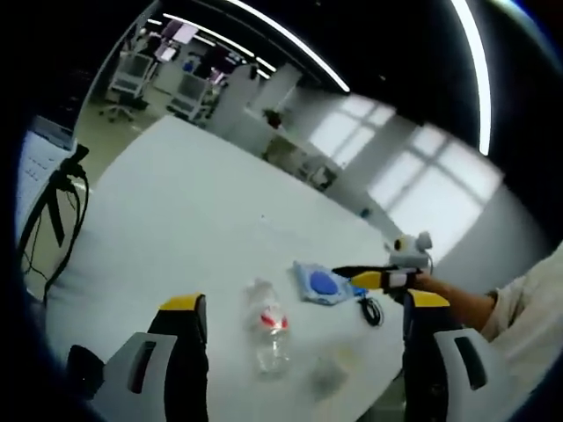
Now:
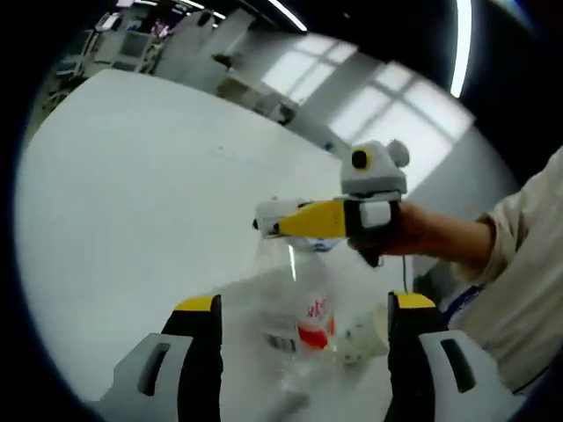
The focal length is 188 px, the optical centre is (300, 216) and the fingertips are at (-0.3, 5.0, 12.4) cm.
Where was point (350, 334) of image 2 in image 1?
[320, 359]
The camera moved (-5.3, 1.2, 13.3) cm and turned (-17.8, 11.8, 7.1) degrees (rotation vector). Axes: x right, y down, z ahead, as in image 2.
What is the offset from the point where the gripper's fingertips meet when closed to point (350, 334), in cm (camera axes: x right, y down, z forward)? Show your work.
Same point in image 1: (320, 359)
Lens distortion: too large to triangulate
Depth ~ 19.7 cm
Right of the camera ~ 6.3 cm
Down from the camera ~ 14.9 cm
Offset = (right, down, depth) - fingertips = (6.3, 14.9, 19.7) - (-0.3, 5.0, 12.4) = (6.6, 9.9, 7.3) cm
If I closed now, would that point be between the fingertips? no
